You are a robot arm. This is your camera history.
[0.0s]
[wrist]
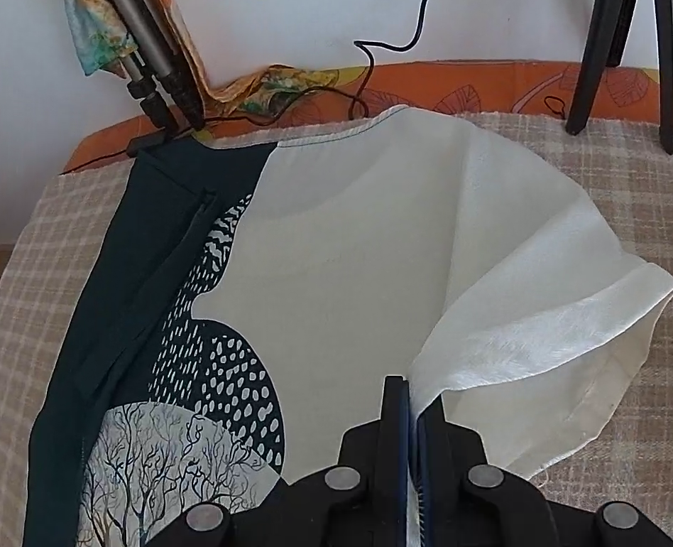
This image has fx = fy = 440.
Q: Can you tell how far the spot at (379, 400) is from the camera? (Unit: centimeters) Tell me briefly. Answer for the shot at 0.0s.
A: Roughly 22.2 cm from the viewpoint.
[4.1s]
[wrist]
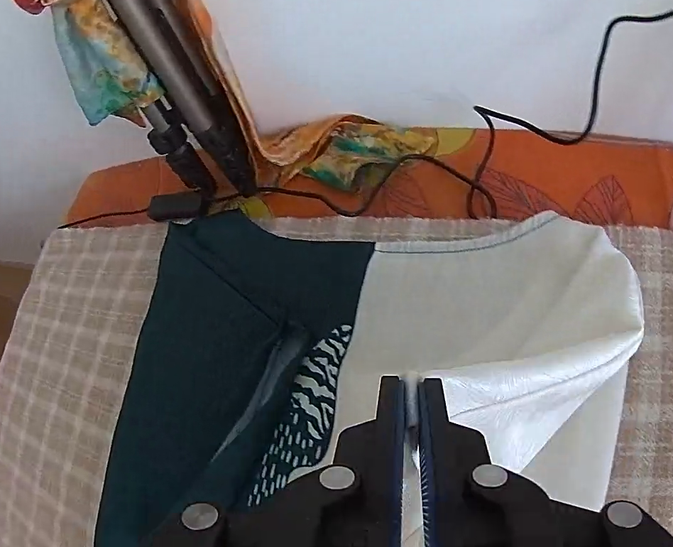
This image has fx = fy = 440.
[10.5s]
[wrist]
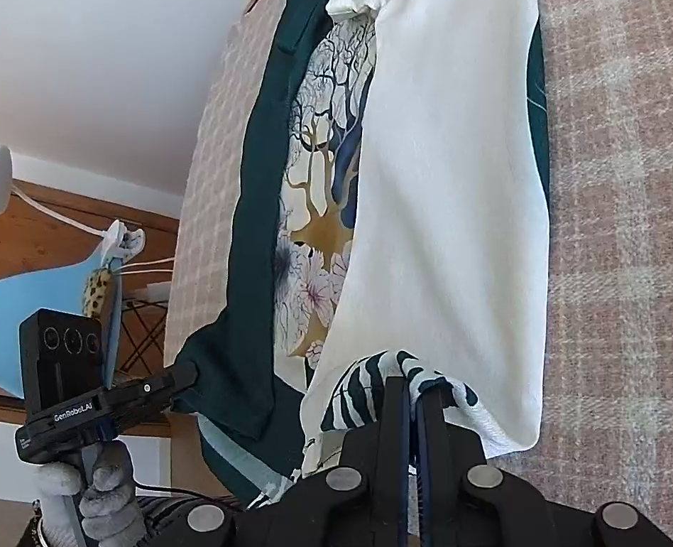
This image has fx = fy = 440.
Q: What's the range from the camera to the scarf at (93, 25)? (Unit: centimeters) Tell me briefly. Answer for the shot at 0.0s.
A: About 30.7 cm from the camera.
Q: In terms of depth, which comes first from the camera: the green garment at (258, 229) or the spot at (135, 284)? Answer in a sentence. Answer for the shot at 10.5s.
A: That would be the green garment at (258, 229).
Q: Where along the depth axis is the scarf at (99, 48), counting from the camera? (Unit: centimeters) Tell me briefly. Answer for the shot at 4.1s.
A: Roughly 20.8 cm.
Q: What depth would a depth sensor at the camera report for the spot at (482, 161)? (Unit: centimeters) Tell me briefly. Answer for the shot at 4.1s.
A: Approximately 27.7 cm.
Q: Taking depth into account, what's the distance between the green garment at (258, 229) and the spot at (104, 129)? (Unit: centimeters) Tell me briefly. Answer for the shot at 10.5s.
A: Looks like 120.2 cm.
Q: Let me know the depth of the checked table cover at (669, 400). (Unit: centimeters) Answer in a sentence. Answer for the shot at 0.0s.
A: It's 16.4 cm away.
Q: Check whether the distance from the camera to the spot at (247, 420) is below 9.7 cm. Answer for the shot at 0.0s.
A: nope
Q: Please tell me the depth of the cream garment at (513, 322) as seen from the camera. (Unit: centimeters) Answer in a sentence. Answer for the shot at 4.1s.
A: The cream garment at (513, 322) sits about 21.7 cm away.
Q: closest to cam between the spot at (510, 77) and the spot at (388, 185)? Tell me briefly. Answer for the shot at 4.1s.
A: Looks like the spot at (510, 77).
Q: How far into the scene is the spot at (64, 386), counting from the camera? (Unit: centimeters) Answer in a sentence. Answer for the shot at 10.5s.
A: The depth is 29.2 cm.
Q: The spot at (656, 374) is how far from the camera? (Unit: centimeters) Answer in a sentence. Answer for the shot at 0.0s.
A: I'd say 17.4 cm.
